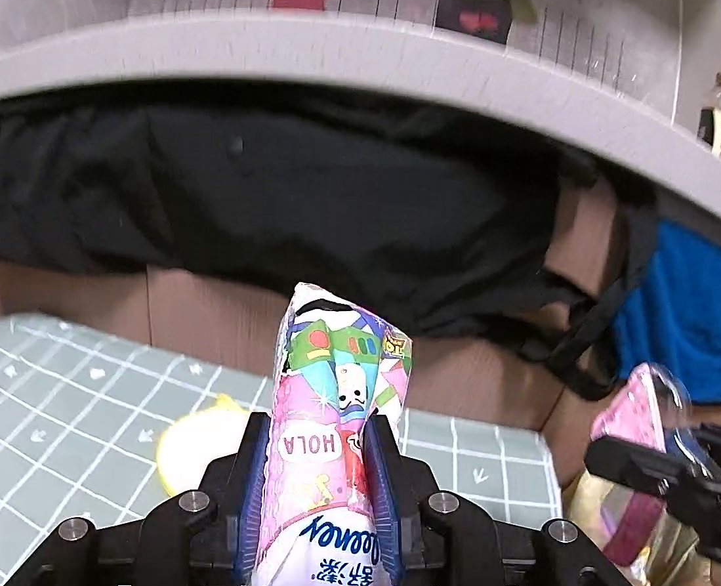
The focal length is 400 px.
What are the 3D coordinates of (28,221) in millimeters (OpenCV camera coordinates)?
(-345, -84, 315)

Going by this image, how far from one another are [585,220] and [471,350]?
6.20 inches

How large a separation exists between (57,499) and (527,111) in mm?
446

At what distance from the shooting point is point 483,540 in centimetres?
6.5

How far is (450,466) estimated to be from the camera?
32.8 centimetres

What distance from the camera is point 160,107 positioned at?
292 millimetres

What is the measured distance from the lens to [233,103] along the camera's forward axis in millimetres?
291

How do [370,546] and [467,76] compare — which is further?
[467,76]

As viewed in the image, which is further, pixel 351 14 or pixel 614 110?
pixel 351 14

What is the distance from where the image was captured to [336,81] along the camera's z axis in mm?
264

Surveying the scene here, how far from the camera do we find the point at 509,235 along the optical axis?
30.2cm

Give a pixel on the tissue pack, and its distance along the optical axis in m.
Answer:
[331, 466], 0.097 m

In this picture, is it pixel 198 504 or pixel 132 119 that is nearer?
pixel 198 504

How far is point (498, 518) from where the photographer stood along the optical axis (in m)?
0.282

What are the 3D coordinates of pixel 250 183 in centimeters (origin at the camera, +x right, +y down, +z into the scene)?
(-8.3, -8.5, 29.5)

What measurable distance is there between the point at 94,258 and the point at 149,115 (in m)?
0.154

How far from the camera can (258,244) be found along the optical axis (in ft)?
0.999

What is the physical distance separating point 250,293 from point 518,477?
30.3cm
